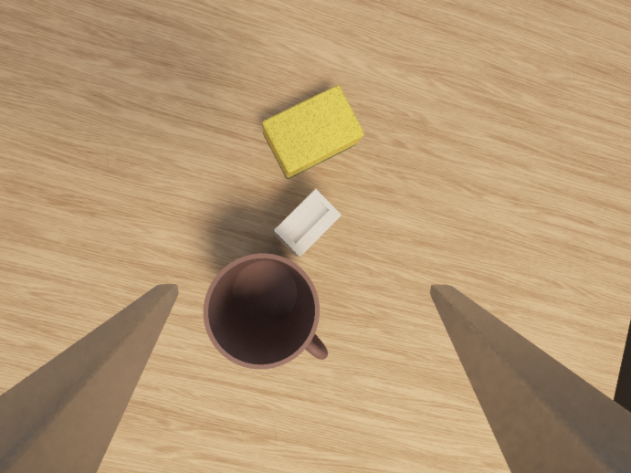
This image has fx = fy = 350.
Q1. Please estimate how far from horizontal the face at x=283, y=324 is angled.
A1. 84°.

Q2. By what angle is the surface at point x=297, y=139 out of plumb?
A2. 90°.

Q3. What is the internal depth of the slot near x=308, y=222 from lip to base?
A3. 0.5 cm.

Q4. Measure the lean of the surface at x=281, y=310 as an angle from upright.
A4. 90°.

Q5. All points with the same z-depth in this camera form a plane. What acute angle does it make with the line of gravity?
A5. 82°.

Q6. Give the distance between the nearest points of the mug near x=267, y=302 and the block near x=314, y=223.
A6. 1.0 cm.

